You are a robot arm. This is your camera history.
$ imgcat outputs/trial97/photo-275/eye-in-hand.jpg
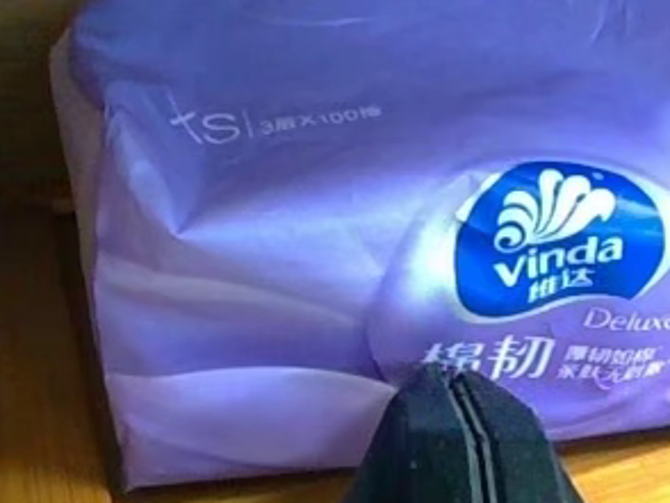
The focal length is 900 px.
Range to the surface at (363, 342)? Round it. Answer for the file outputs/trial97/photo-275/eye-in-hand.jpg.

Close to 11 cm.

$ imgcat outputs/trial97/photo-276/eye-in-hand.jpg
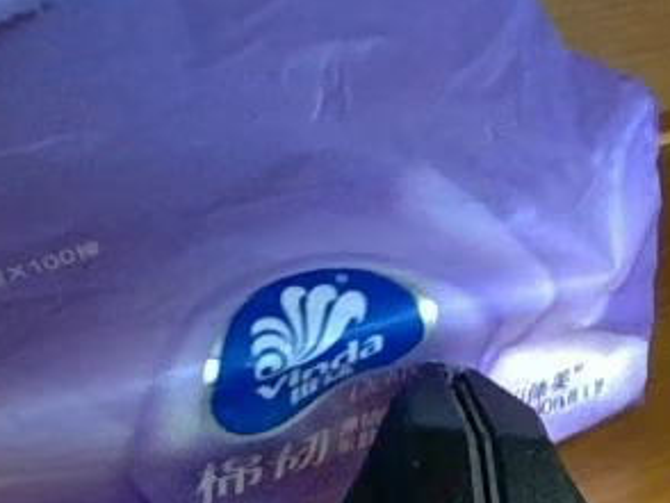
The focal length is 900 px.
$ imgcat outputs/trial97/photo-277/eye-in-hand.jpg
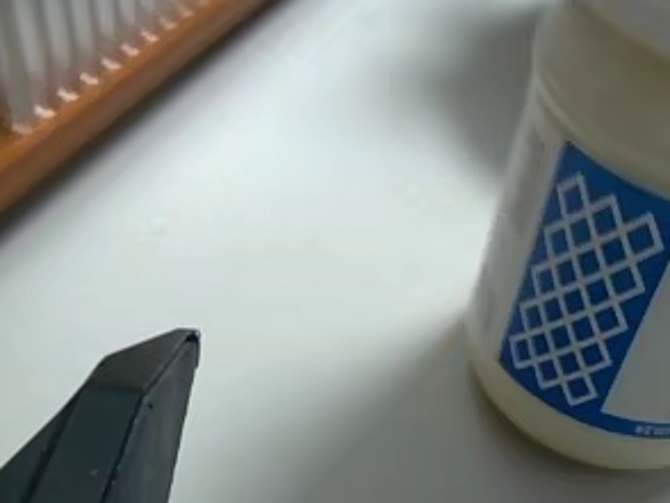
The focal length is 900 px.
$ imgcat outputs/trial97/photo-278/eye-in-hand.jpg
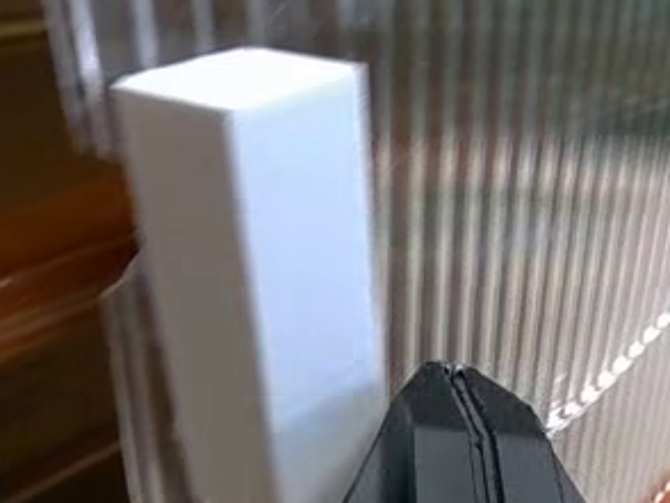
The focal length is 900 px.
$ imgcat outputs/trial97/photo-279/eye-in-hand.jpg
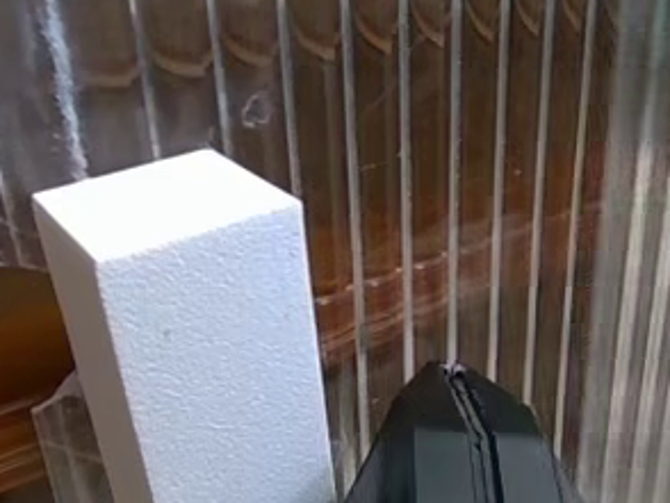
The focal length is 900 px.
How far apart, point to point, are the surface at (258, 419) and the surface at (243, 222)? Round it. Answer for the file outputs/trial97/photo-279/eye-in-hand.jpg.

About 2 cm.

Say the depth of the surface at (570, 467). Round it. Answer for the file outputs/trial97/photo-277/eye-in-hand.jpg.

Looks like 16 cm.

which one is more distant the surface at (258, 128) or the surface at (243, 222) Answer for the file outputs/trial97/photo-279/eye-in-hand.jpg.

The surface at (258, 128) is more distant.

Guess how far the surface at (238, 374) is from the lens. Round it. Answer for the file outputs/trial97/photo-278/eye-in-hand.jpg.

The camera is 9 cm from the surface at (238, 374).

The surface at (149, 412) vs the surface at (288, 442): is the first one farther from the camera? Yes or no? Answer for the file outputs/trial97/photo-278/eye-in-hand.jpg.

yes

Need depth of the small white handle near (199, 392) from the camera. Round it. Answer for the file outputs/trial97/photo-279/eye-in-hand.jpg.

It's about 8 cm away.

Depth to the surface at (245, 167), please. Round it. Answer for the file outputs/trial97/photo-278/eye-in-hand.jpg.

Depth: 8 cm.

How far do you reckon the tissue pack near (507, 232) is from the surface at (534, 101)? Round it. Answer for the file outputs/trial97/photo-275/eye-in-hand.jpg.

Roughly 2 cm in a straight line.

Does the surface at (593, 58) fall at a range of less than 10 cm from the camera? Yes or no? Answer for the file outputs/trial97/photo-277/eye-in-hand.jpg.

no

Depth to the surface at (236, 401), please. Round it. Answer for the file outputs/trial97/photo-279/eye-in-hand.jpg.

Looks like 8 cm.

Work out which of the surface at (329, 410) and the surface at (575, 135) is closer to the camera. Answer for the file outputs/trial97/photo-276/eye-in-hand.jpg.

That's the surface at (329, 410).

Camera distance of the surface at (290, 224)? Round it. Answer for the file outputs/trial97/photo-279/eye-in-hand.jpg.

Looks like 8 cm.

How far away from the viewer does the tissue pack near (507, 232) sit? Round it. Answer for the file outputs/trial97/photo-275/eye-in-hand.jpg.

11 cm from the camera.

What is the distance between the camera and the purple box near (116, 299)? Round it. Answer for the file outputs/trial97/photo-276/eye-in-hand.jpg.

Depth: 11 cm.

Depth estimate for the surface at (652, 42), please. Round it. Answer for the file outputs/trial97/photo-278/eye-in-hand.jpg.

Estimated at 18 cm.

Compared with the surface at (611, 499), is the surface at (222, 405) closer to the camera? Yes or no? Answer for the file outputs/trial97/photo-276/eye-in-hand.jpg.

yes

